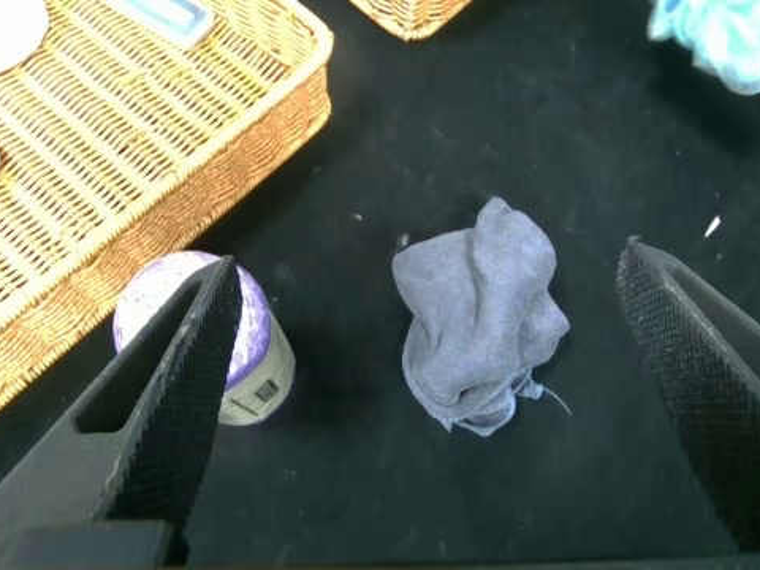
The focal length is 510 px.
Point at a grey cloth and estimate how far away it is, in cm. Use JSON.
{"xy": [472, 276], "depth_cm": 28.8}
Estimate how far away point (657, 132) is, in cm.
40.0
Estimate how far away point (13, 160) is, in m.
0.336
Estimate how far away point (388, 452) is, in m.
0.297
